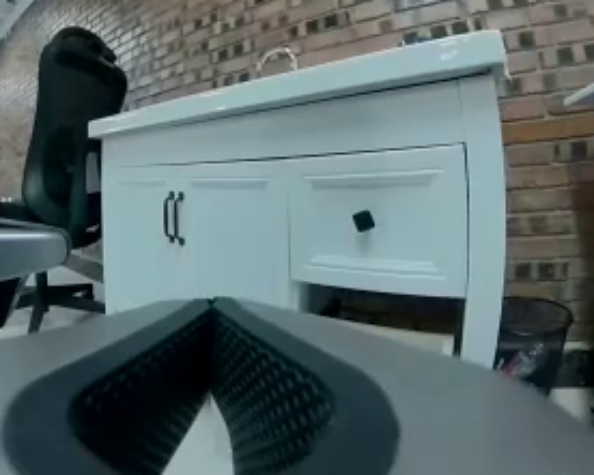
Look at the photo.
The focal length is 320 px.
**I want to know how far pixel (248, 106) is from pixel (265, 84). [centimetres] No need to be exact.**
About 5 centimetres apart.

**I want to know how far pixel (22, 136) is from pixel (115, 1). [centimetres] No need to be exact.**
About 185 centimetres apart.

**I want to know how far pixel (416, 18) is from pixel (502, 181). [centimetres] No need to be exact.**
About 65 centimetres apart.

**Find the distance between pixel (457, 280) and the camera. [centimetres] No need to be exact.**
Close to 49 centimetres.

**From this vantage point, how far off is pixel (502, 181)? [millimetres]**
Roughly 433 millimetres.

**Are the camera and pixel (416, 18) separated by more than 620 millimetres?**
Yes

